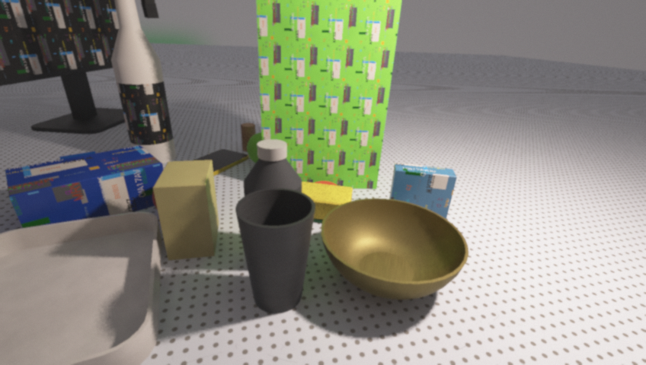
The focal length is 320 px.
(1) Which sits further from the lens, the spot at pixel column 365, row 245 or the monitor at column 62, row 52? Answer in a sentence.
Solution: That's the monitor at column 62, row 52.
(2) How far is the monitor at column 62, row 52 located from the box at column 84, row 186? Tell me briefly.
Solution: 0.550 m or so.
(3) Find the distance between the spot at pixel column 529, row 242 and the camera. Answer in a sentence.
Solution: I'd estimate 0.431 m.
